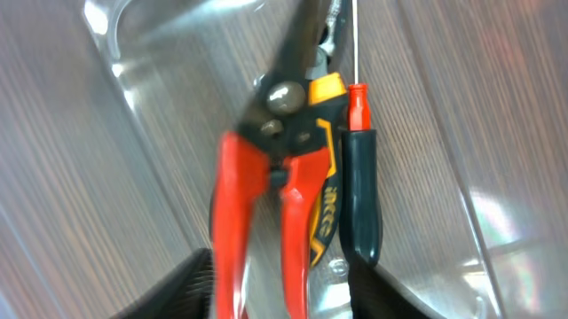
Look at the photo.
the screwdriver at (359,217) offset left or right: right: 38 millimeters
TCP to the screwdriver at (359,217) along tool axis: 45 millimeters
